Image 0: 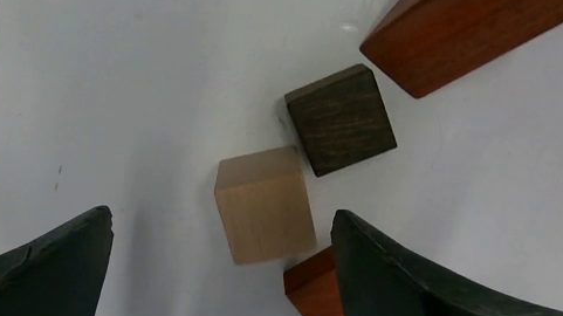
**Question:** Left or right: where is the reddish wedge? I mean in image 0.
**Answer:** right

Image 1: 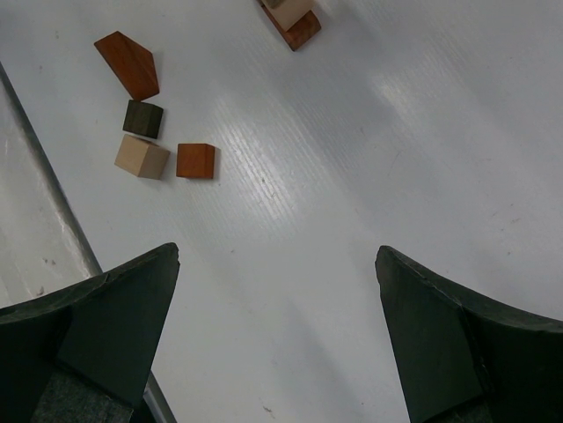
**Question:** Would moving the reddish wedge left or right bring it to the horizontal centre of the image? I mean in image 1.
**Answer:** right

